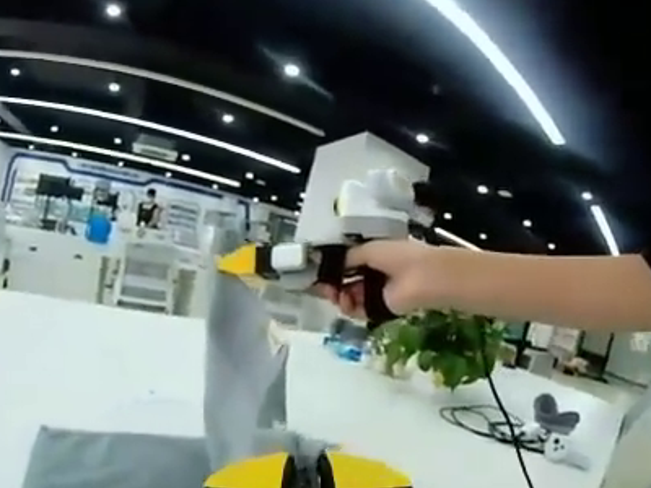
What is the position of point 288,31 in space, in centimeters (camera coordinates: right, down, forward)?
(-31.5, -195.2, 270.2)

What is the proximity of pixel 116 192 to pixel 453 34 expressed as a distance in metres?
5.401

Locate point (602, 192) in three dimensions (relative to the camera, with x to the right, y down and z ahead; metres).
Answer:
(3.305, -0.778, 3.128)

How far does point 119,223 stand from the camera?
2.991 meters

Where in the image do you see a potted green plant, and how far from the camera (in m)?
[450, 344], 0.830 m

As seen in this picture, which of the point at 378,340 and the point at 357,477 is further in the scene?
the point at 378,340

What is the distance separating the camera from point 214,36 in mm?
2816

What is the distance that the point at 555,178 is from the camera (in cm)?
343.9

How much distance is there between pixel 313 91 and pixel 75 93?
356.9 centimetres

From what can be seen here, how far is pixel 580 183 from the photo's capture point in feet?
10.638

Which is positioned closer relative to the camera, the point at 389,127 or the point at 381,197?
the point at 381,197

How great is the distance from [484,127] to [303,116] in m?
2.096

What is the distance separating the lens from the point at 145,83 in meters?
3.734

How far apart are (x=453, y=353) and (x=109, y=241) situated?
320.8 cm

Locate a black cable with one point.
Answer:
[497, 423]

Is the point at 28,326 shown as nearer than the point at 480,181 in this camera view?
Yes

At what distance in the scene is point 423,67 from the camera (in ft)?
9.047

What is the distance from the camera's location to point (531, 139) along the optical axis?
121.12 inches

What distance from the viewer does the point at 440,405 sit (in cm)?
81.3
